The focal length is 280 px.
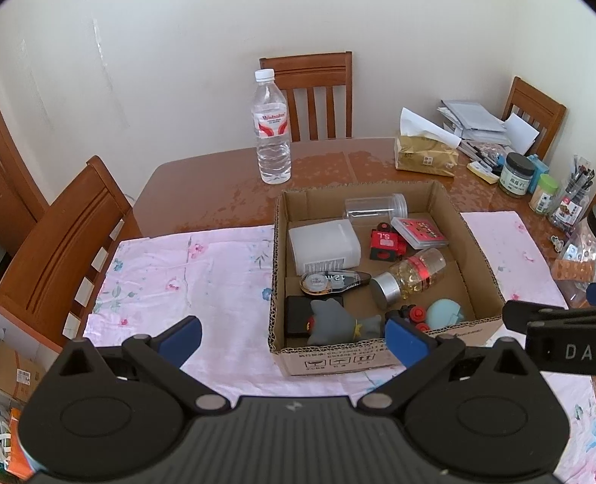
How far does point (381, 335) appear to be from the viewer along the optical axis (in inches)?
10.28

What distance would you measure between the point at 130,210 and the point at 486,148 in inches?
34.60

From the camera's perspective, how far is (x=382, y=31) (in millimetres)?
937

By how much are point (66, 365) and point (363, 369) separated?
0.282m

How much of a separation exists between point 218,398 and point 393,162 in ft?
1.977

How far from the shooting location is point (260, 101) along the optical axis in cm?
43.3

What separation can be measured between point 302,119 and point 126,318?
1.106m

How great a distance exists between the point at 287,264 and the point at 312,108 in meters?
0.990

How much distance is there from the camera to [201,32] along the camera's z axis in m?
0.900

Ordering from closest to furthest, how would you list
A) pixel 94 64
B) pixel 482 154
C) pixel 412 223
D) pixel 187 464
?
pixel 187 464 → pixel 412 223 → pixel 482 154 → pixel 94 64

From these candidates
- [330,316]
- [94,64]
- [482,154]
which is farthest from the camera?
[94,64]

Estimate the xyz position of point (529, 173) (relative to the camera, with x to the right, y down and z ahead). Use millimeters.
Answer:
(476, -146, 422)

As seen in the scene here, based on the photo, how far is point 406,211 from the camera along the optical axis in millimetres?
379

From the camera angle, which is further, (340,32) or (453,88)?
(453,88)

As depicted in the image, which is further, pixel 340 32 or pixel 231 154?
pixel 340 32

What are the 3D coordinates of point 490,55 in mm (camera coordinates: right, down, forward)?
(981, -961, 947)

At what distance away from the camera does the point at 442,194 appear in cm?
38.3

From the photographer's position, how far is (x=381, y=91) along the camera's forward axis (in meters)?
1.148

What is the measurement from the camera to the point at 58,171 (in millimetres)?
1263

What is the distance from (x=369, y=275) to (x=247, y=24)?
3.738ft

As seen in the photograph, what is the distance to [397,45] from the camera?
0.979 metres

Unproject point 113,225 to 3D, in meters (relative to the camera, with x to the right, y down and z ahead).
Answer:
(-0.407, -0.039, 0.527)

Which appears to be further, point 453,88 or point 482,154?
point 453,88
